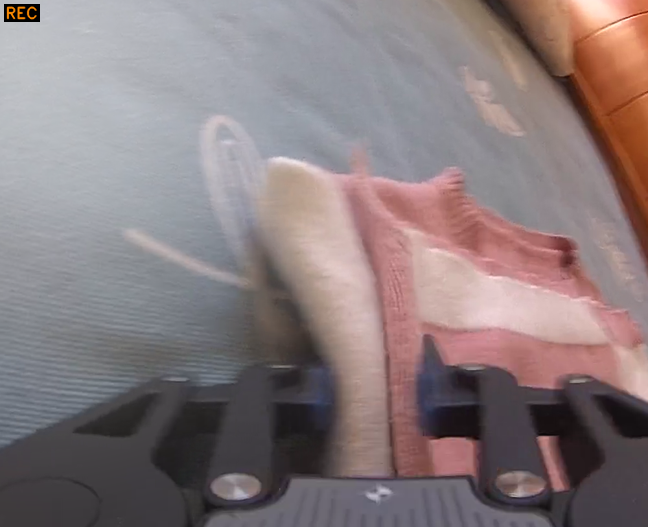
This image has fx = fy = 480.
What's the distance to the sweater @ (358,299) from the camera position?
approximately 13.2 cm

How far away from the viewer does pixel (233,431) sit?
approximately 7.7 cm

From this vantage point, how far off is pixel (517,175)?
approximately 41.9 cm

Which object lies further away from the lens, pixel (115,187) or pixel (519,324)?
pixel (519,324)

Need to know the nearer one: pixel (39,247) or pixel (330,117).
pixel (39,247)

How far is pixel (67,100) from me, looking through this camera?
approximately 11.9 cm

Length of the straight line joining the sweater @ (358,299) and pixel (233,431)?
approximately 6.3 cm

